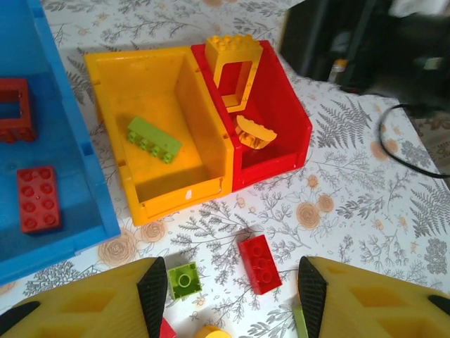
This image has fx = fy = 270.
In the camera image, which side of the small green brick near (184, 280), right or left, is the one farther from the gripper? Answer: Left
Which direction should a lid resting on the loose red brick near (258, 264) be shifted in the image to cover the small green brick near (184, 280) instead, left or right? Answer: Left
